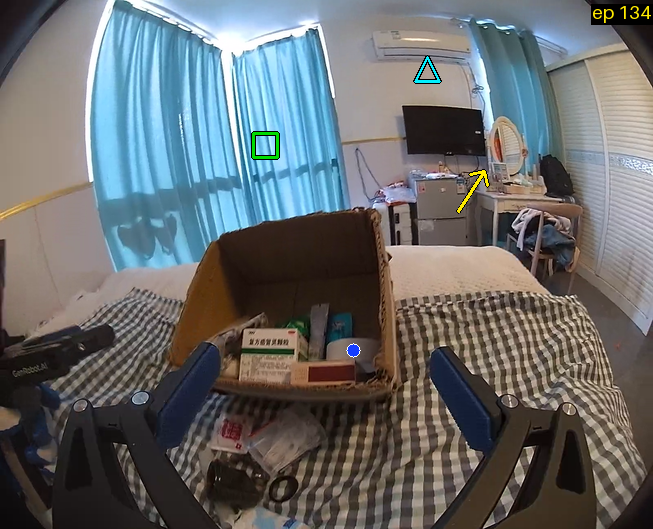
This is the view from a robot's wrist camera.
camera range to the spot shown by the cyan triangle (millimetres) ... 1468
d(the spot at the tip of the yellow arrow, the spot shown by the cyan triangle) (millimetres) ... 1027
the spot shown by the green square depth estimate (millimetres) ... 2051
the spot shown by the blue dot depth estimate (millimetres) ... 276
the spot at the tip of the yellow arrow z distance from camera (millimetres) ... 1721
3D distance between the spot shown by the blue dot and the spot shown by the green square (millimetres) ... 2258
